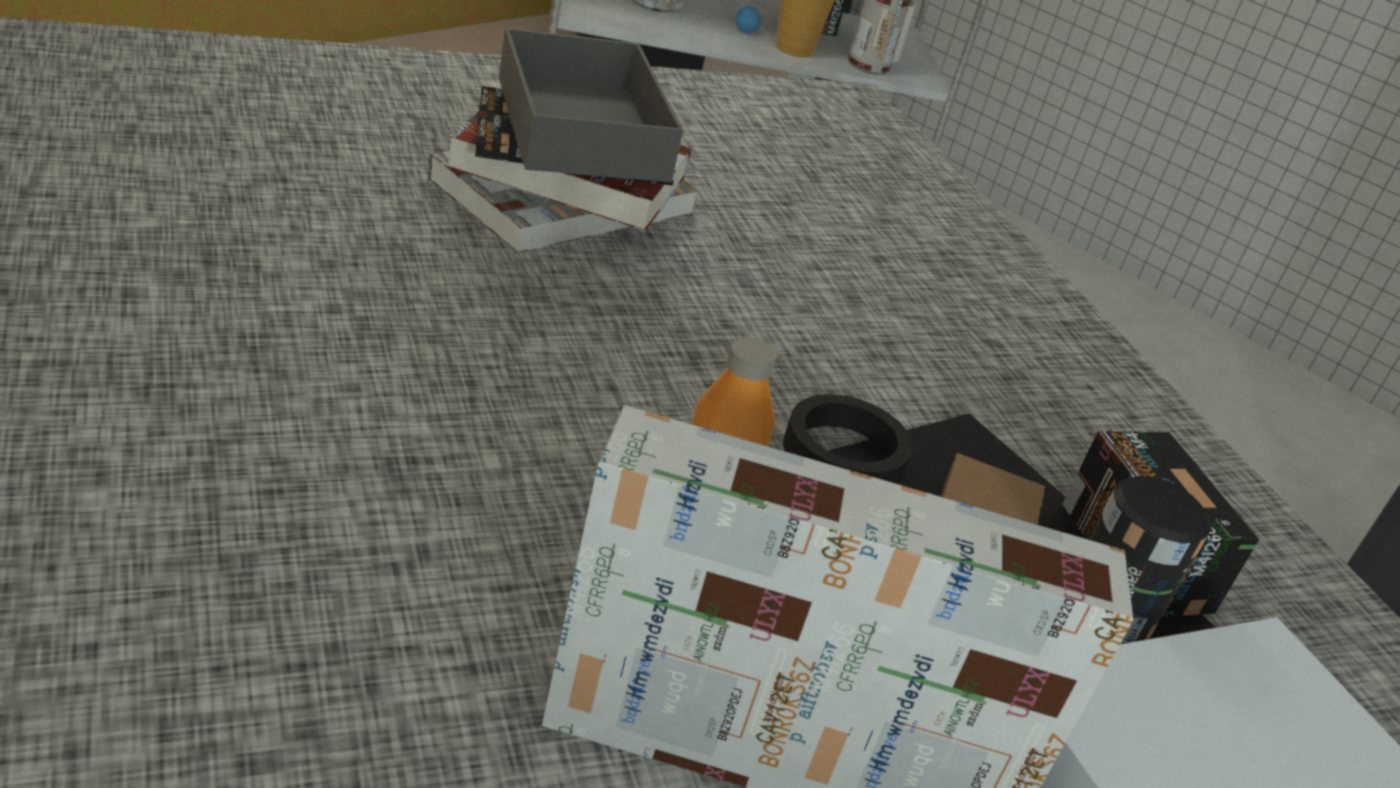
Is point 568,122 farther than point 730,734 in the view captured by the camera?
Yes

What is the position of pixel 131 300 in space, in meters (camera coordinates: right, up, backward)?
(-0.443, 0.073, -1.028)

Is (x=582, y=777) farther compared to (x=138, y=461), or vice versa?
(x=138, y=461)

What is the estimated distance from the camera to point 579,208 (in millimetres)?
1249

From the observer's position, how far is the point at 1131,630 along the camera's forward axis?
900 millimetres

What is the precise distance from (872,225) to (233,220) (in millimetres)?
651

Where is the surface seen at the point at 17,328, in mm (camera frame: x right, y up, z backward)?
(-502, 48, -970)

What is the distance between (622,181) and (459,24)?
8.611 feet

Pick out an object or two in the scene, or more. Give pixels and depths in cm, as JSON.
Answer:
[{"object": "box", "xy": [823, 622], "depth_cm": 68.9}, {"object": "bin", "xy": [590, 94], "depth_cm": 134.7}]

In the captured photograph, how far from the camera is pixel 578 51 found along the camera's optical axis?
1340 mm

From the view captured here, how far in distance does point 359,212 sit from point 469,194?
4.09 inches

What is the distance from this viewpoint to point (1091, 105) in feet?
10.522

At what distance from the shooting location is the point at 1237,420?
2.796 m

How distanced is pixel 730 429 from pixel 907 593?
0.212m

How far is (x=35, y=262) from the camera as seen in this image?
1.042 metres

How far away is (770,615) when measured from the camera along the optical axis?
69.3 cm

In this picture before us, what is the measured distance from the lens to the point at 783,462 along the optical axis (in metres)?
0.693
